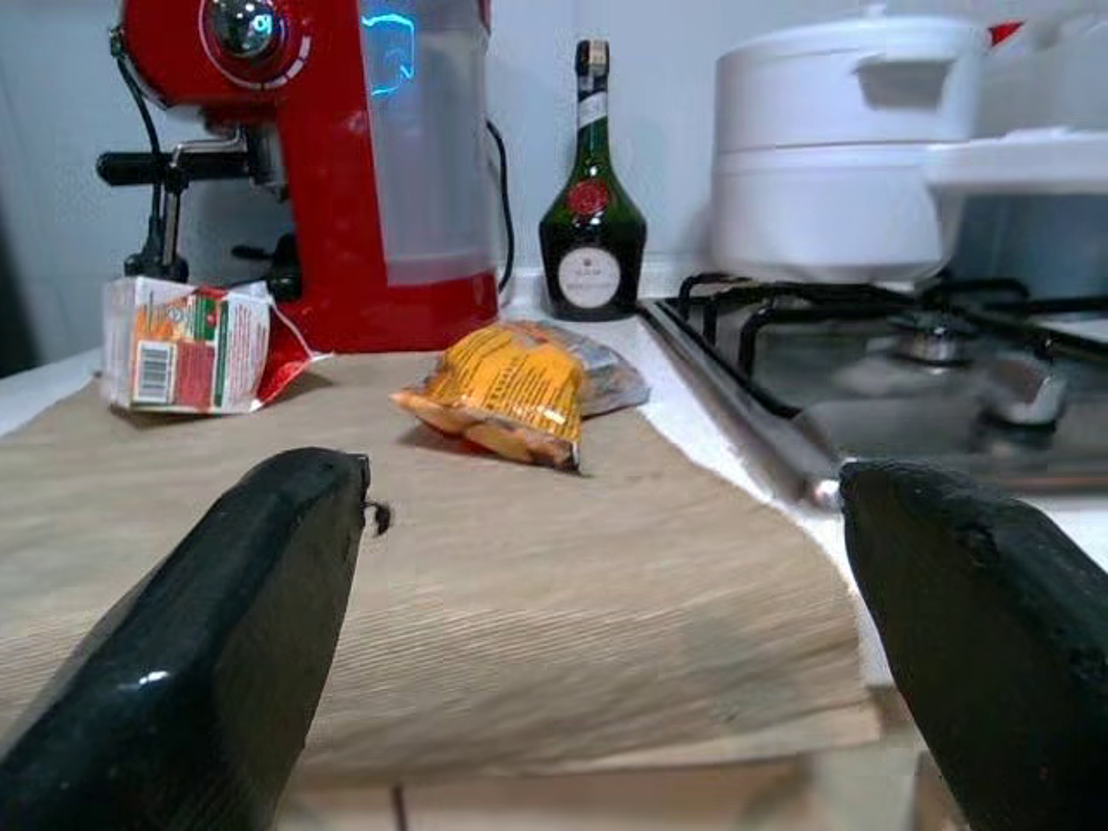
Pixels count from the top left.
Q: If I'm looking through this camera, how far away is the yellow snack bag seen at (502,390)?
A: It's roughly 307 millimetres from the lens.
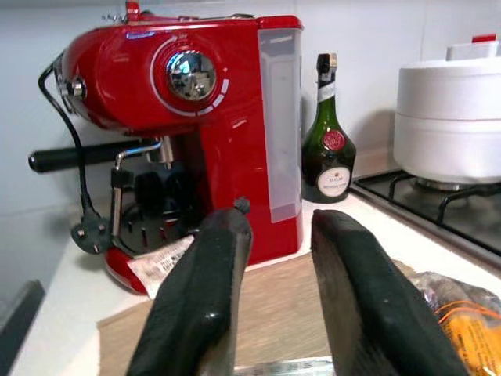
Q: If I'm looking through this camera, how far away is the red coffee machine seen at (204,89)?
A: It's roughly 307 millimetres from the lens.
